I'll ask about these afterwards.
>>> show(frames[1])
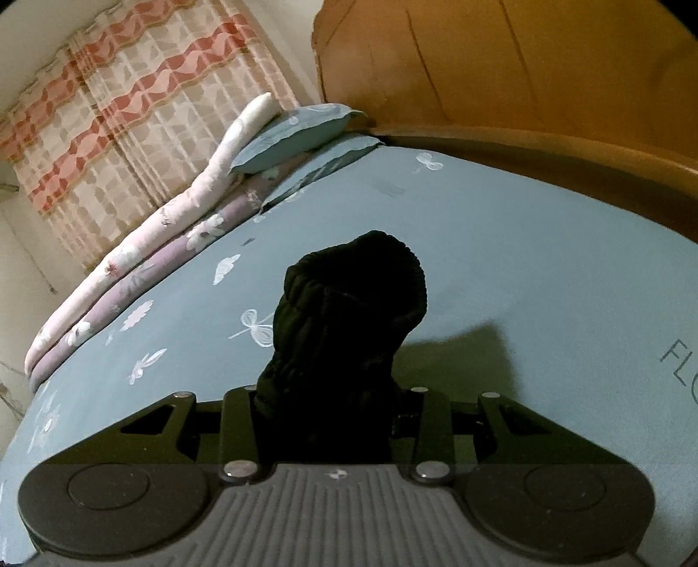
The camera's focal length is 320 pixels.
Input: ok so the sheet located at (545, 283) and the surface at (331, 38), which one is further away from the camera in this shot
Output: The surface at (331, 38)
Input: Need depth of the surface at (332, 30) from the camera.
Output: 843 mm
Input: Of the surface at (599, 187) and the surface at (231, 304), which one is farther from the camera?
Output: The surface at (231, 304)
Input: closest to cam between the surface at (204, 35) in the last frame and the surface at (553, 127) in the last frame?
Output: The surface at (553, 127) in the last frame
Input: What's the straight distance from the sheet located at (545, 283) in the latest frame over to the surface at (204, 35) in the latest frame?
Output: 2566 mm
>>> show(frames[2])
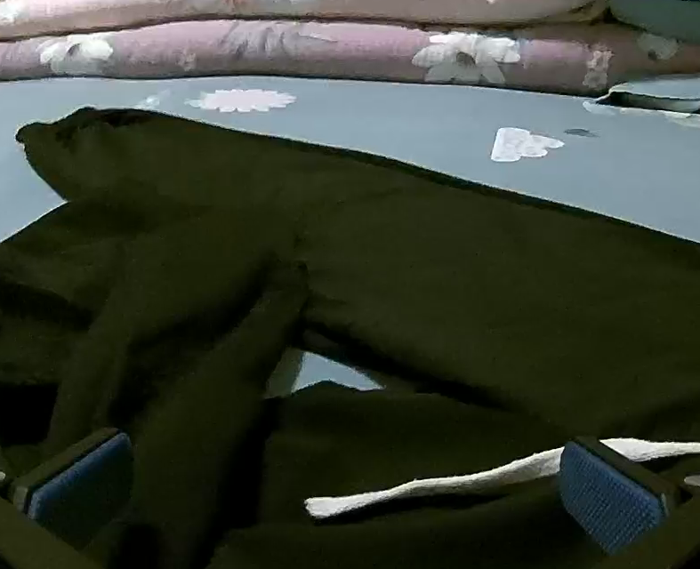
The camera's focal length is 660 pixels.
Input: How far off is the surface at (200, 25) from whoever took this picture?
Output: 1064 mm
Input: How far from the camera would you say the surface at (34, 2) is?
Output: 1198 mm
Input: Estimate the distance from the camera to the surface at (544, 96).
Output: 859 mm
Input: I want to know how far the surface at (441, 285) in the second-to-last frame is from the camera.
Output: 291 mm
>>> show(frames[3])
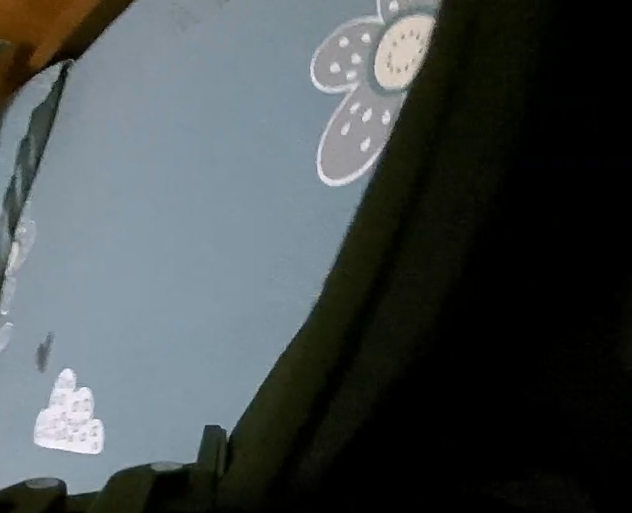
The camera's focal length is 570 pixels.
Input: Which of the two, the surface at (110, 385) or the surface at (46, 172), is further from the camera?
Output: The surface at (46, 172)
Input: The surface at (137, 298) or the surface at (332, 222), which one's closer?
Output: The surface at (332, 222)
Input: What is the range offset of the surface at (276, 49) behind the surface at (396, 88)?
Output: 90 mm
